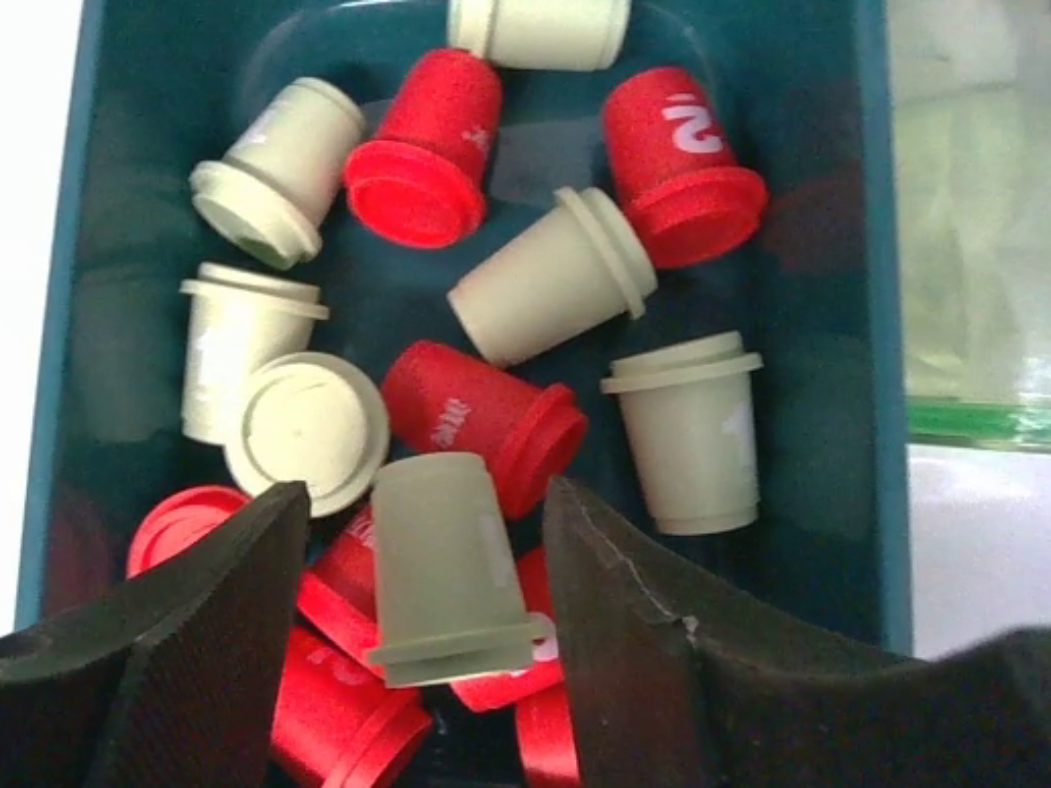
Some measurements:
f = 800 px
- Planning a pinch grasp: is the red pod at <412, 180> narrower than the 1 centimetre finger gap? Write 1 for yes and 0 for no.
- 0
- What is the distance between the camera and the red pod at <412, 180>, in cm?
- It's 18.9 centimetres away.
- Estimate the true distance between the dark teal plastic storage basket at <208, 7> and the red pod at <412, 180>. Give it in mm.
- Somewhere around 74 millimetres.
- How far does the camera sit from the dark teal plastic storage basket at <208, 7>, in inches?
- I'd say 8.1 inches.
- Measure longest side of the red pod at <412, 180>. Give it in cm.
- 4.8 centimetres, roughly.
